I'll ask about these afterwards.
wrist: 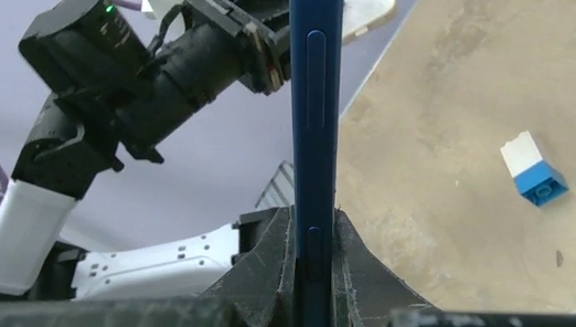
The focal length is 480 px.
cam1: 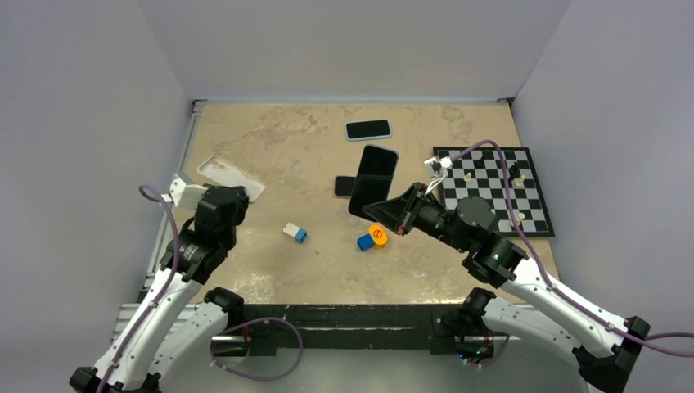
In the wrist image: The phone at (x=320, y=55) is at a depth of 79 mm.
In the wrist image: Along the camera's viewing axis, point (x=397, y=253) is 549 mm out.
